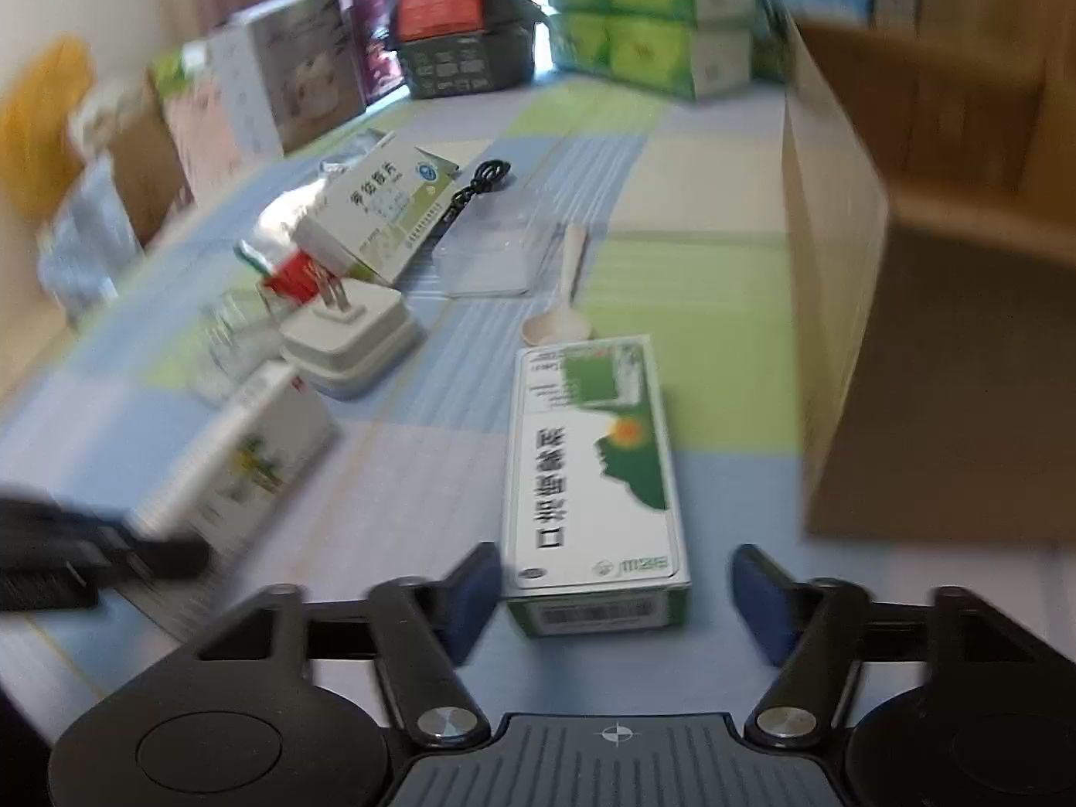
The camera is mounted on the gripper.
How wide does the hand have to open to take the green-and-white carton near x=594, y=556?
2.2 inches.
Estimate the camera's range to the brown cardboard box near x=1014, y=305.
4.5 inches.
What is the distance between the spoon near x=560, y=326 and the green-and-white carton near x=594, y=556, measured point to point?
6.3 inches.
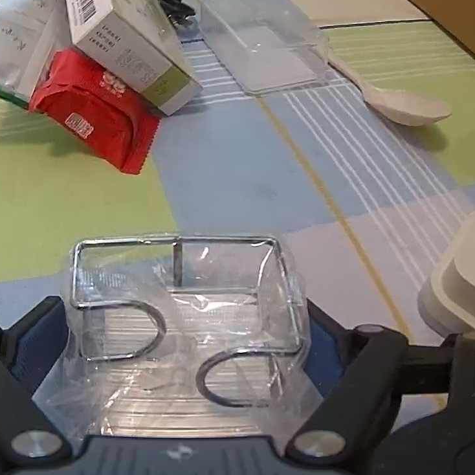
How wide does the hand have to open to take the red snack packet near x=78, y=93?
1.3 inches.
Estimate the camera's range to the white spoon near x=406, y=108.
9.7 inches.
What is the distance between the white spoon near x=406, y=108 and the red snack packet near x=78, y=93, measured point to point?
6.9 inches.
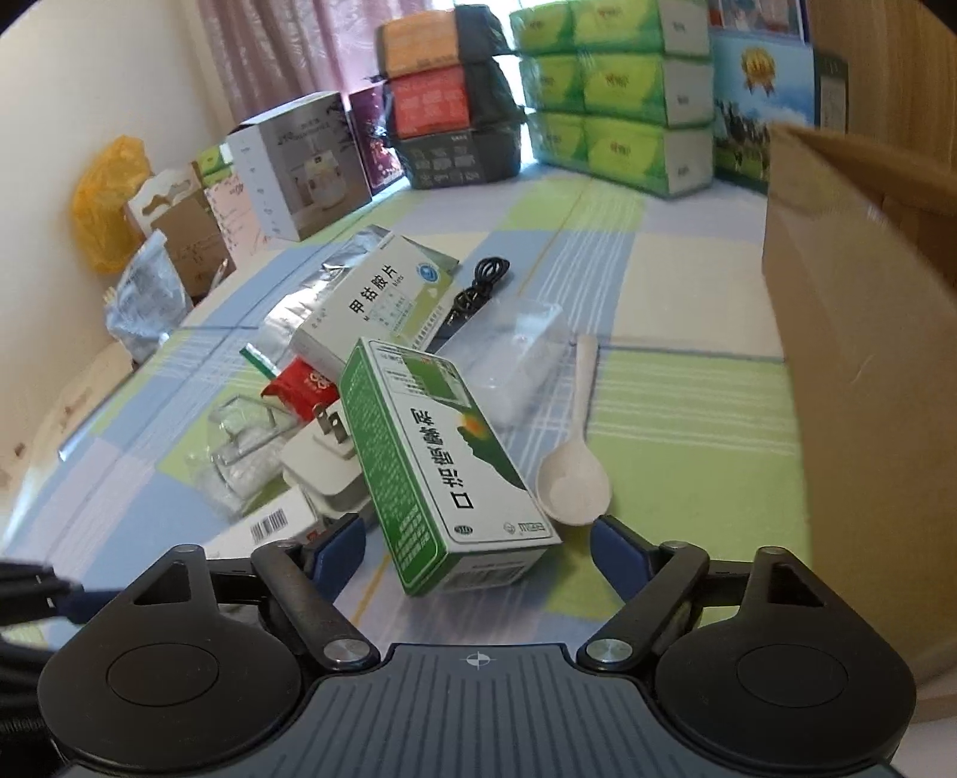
Estimate the camera's range to the barcode near x=274, y=522.
6.8 inches.
What is the distance between the barcode near x=274, y=522 and the green-and-white carton near x=460, y=519, measured point to point?
3.4 inches.
